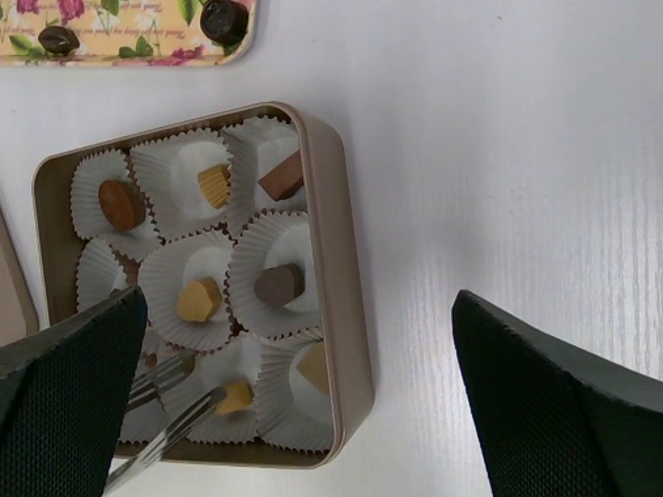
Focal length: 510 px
Is a white table in the frame? (yes/no)
=> Yes
Along the viewing direction, how far away is the spot at pixel (186, 89) (cm)?
=> 32.7 cm
I want to know how far the tan box seen at (335, 253) is from the camera. [cm]
=> 26.4 cm
How far off is the spot at pixel (466, 67) from the spot at pixel (84, 254) (cm)?
=> 26.3 cm
Locate a chocolate and estimate the distance from the camera (cm).
=> (233, 396), 31.4 cm
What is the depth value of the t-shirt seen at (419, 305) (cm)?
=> Not in frame
